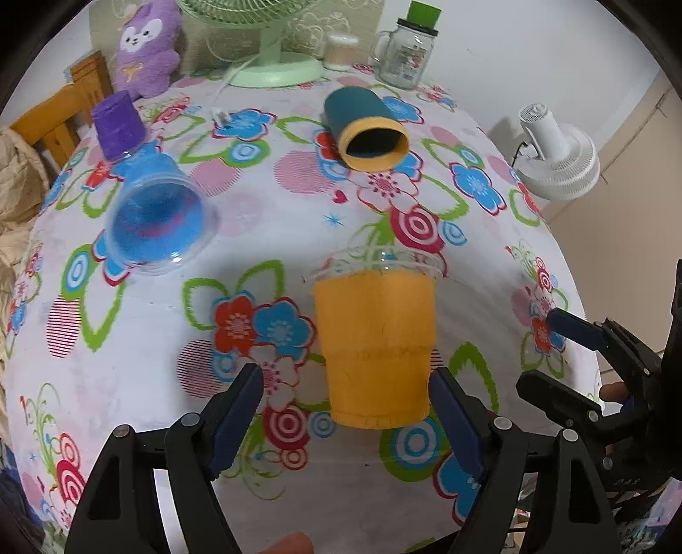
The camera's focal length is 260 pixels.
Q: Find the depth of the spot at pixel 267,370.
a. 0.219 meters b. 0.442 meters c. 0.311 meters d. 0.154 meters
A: d
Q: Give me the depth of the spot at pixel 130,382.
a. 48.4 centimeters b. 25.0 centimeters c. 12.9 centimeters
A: c
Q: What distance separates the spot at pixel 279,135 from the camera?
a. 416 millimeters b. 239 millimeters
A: b
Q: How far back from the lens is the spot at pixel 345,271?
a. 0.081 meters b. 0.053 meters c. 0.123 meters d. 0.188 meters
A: d
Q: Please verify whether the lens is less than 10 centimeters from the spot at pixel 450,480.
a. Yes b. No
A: b
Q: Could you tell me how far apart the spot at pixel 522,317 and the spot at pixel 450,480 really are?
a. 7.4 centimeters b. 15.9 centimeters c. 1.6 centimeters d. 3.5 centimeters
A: b
